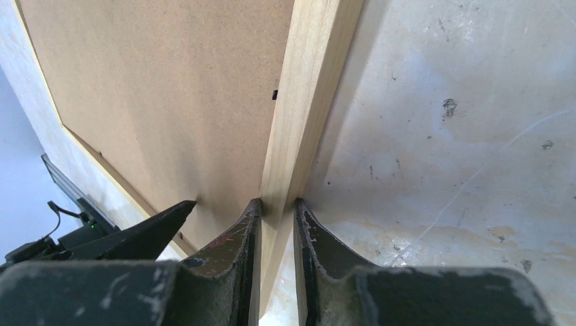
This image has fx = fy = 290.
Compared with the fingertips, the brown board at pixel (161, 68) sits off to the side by 6.9 centimetres to the left.
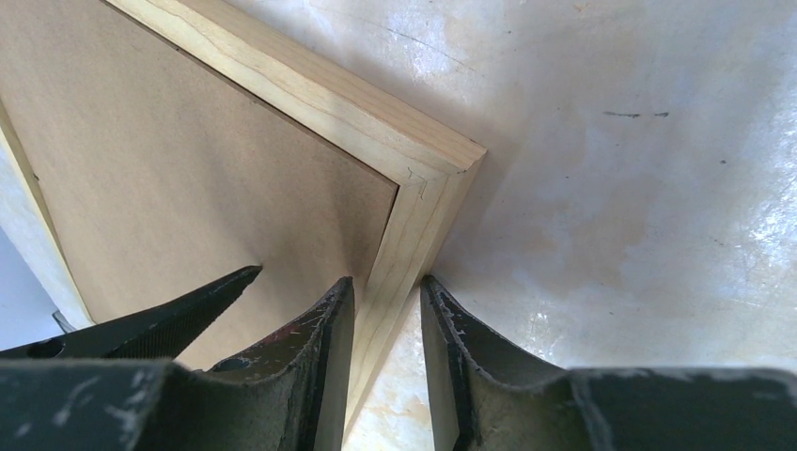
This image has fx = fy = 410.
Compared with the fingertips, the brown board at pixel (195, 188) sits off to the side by 9.2 centimetres to the left.
